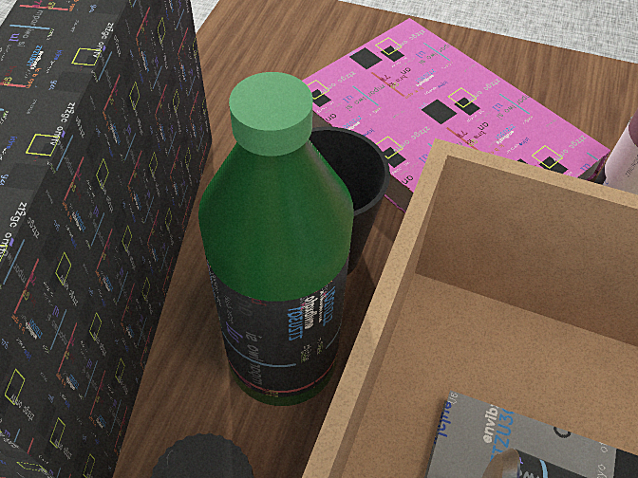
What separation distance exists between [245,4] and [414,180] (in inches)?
10.74

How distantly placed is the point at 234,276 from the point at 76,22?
0.450ft

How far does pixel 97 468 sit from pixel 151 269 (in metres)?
0.115

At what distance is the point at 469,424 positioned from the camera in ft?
1.193

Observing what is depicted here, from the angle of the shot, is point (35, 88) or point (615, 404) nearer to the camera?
point (35, 88)

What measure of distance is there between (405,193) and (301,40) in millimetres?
204

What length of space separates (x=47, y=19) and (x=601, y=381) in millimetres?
363

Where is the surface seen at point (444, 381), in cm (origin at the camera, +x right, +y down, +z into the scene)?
(7.6, 8.6, 39.6)

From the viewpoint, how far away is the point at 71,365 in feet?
0.935

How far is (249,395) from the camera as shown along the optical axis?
0.389 meters

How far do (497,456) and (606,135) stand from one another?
0.342m

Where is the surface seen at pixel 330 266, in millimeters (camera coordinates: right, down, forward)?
(5, 12, 278)

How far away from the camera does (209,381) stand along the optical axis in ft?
1.293

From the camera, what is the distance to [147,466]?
0.364m

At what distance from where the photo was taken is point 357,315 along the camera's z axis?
0.423 meters

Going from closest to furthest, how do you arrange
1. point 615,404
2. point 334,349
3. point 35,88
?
point 35,88 → point 334,349 → point 615,404

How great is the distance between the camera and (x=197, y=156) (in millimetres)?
467

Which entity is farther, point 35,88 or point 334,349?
point 334,349

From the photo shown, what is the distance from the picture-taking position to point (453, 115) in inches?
19.32

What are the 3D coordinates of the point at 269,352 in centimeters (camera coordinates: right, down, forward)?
(-2.5, 5.7, 32.6)

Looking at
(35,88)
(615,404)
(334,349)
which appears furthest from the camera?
(615,404)

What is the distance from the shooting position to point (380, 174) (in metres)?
0.392
